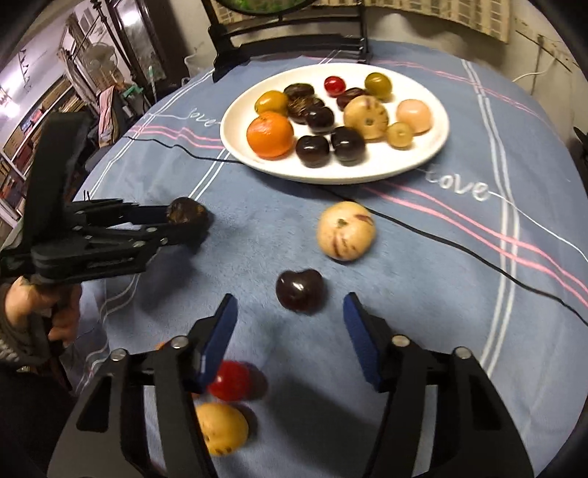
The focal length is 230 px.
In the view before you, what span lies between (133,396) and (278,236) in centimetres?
15.1

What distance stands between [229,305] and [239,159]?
13.2cm

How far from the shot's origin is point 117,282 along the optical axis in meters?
0.194

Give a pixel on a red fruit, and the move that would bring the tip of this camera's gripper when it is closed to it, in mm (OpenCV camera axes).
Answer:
(230, 381), offset (-37, 48, -16)

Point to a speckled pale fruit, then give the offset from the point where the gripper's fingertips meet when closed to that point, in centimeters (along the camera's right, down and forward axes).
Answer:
(346,231), offset (3.4, -4.2, 1.1)

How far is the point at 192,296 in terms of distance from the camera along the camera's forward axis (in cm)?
17.2

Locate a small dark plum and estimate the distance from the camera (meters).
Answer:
(300, 291), 0.137 meters

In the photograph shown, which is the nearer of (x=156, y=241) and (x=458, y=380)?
(x=458, y=380)

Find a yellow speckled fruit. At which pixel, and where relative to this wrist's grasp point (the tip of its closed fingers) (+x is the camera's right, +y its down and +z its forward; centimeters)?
(222,428), offset (-4.1, 7.3, -3.7)

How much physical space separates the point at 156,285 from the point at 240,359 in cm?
10.9

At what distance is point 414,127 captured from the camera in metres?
0.187

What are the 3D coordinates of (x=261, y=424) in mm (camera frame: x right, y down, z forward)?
(-20, 124, 113)

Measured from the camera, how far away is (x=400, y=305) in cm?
13.5

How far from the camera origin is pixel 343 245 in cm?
14.1

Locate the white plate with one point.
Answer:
[392,162]

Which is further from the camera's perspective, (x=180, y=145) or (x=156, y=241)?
(x=180, y=145)

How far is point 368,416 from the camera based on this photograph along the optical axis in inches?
4.07

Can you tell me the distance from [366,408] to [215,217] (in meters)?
0.203

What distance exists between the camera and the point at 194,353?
68mm

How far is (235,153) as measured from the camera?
190 mm

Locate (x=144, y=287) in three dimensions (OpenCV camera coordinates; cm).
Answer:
(-14.5, 4.7, 18.5)

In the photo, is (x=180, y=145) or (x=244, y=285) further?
(x=180, y=145)
